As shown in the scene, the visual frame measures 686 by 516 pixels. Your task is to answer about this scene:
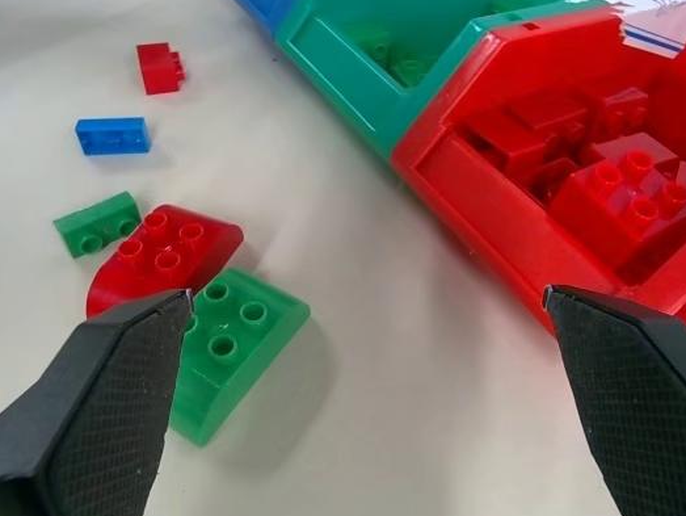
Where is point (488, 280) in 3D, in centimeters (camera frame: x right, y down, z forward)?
(6.1, 0.9, 21.8)

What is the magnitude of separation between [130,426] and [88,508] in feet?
0.044

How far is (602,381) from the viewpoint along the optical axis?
8.3 centimetres

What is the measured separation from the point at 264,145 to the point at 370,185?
0.211 ft

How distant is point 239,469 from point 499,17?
19.9 centimetres

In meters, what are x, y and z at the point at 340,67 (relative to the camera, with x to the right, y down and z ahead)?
(-0.001, -0.095, 0.261)

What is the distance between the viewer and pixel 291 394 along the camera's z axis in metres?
0.181

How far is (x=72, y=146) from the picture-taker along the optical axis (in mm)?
273

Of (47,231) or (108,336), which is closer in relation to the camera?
(108,336)

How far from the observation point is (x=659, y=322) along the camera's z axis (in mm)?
76

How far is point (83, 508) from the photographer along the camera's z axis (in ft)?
0.200

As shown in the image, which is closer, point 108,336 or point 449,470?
point 108,336

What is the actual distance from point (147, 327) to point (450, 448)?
121 millimetres

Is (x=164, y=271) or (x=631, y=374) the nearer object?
(x=631, y=374)

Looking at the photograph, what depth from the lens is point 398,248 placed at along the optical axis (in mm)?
229

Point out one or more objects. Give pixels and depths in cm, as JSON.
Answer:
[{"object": "flat green block", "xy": [234, 348], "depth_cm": 16.9}]

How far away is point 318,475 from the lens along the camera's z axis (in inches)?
6.39

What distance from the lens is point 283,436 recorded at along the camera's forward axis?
0.171 metres
